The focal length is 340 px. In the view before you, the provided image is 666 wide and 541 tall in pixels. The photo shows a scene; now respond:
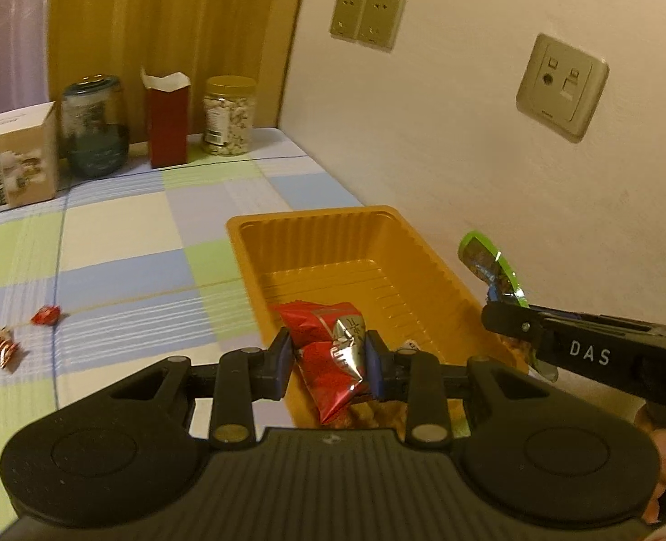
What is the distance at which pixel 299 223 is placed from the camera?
0.370 metres

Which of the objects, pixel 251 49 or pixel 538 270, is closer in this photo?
pixel 538 270

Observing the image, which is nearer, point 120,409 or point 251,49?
point 120,409

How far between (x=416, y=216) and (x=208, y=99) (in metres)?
0.411

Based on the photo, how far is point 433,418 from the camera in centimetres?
6.7

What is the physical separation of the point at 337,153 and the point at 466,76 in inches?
11.33

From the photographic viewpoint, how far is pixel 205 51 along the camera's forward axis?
1.695 ft

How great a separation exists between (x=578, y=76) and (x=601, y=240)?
0.522 ft

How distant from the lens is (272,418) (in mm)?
261

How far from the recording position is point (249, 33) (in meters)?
0.538

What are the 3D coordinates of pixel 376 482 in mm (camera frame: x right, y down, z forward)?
(7, 36, 49)

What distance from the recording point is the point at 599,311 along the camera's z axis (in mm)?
265

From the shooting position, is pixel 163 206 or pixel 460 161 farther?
pixel 163 206

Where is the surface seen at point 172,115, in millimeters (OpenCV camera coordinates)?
(-257, -246, 458)

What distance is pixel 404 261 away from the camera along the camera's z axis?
1.295 ft

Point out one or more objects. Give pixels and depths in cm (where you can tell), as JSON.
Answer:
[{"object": "red carton", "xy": [167, 119], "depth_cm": 45.9}, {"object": "nut jar", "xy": [229, 115], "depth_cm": 52.8}, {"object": "red foil snack packet", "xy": [328, 353], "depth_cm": 13.6}, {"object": "white box", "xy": [15, 167]}, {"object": "dark glass jar", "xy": [96, 126]}, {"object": "orange tray", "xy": [340, 239], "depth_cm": 40.4}]

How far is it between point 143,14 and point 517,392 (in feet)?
2.273

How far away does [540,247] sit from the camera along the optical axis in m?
0.312
